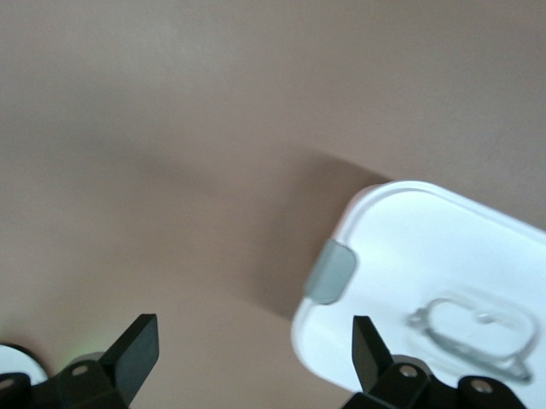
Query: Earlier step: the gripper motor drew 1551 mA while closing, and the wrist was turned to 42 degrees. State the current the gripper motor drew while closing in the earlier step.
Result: The gripper motor drew 1551 mA while closing.
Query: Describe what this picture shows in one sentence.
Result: Black gripper fingers hover over a beige surface next to a white, rounded-corner lid with a grey clip and a thin grey handle.
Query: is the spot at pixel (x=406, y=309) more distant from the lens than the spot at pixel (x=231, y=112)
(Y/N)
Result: N
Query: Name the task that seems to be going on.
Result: Reaching for a white container lid
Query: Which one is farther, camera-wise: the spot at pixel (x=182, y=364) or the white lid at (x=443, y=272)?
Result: the spot at pixel (x=182, y=364)
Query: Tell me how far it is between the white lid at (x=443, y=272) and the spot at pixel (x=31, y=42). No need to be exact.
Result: 58 cm
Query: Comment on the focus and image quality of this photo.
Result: Soft and slightly blurry
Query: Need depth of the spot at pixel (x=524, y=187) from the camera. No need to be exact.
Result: 44 cm
